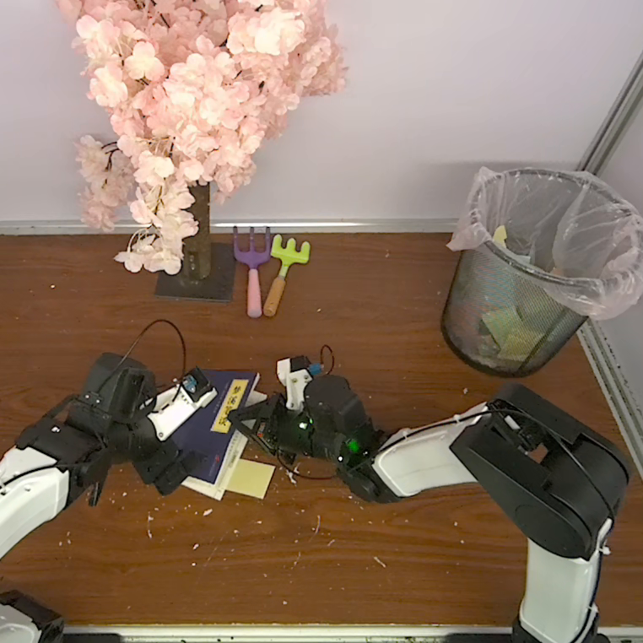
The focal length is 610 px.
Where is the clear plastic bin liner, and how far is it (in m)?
(574, 236), 0.949 m
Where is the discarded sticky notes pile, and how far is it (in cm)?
(516, 341), 91.7 cm
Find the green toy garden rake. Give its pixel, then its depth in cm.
(286, 256), 118.9 cm
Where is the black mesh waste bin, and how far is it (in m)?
(499, 316), 0.941 m
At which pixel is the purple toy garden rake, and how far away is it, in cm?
(252, 257), 118.7 cm
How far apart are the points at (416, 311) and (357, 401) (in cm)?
42.0
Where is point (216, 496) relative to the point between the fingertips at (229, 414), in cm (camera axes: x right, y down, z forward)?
-2.0, 11.3, -2.7
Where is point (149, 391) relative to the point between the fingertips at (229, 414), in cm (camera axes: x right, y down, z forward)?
-10.4, -5.6, -12.0
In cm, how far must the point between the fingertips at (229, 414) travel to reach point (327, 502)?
18.8
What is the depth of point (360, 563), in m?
0.832
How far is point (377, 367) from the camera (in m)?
1.035
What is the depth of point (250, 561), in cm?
83.6
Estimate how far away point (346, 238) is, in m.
1.233
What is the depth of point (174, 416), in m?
0.754
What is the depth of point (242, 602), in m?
0.801
